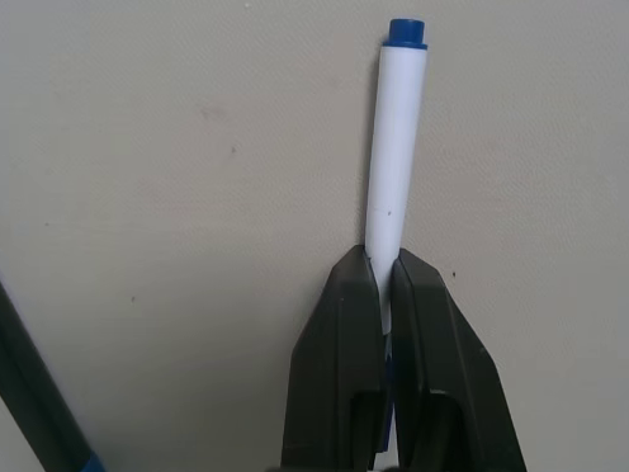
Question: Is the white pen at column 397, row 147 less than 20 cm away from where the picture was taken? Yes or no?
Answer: yes

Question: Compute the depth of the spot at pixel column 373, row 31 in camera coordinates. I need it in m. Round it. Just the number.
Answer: 0.12

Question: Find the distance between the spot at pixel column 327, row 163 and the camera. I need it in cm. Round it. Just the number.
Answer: 13

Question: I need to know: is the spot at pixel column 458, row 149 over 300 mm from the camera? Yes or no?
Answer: no

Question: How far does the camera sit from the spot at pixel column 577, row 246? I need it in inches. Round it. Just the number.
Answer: 5

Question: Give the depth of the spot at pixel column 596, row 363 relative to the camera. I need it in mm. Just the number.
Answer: 147

